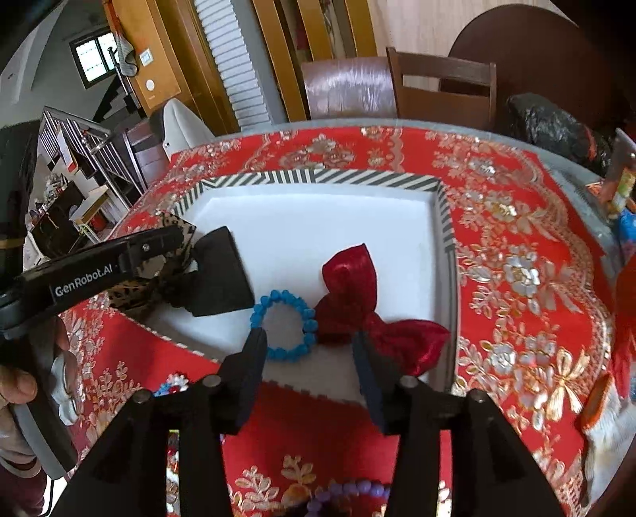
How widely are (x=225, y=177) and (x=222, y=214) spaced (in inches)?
2.11

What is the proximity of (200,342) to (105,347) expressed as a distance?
168 mm

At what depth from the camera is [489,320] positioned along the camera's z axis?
6.21 inches

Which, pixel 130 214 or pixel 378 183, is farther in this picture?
pixel 130 214

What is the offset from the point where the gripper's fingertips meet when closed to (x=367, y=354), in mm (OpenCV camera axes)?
(25, -1, -29)

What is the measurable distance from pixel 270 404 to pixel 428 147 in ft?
1.377

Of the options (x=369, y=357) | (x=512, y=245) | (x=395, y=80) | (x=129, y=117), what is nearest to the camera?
(x=369, y=357)

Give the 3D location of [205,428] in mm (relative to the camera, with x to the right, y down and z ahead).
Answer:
(-29, 44, 54)

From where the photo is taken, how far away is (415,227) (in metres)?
0.231

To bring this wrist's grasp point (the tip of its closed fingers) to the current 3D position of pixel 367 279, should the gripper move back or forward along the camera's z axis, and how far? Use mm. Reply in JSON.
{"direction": "forward", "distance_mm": 32}

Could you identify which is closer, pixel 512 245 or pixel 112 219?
pixel 512 245

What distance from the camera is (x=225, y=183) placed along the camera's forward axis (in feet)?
1.050

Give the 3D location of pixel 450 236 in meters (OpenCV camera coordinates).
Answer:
(0.118, -0.029, 0.174)

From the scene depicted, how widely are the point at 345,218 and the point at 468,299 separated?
0.150 metres

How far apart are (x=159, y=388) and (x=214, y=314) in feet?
0.305

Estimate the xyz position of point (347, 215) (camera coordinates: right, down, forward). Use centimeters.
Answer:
(4.4, -6.2, 25.9)

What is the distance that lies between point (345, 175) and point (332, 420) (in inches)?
9.51

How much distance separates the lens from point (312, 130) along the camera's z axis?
42.7cm

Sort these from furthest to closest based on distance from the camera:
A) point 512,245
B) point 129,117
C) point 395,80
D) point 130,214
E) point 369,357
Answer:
point 129,117 > point 395,80 > point 130,214 > point 512,245 > point 369,357

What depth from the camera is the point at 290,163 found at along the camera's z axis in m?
0.370

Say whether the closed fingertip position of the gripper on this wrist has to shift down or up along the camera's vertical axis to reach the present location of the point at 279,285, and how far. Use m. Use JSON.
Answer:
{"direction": "up", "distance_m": 0.024}

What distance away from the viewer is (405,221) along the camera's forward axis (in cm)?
23.7

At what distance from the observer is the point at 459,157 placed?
0.994 feet

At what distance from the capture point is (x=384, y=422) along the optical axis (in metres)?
0.062

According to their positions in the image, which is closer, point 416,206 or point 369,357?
point 369,357

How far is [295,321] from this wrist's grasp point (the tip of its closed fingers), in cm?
6.8

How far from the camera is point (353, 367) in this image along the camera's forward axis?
16.3 centimetres
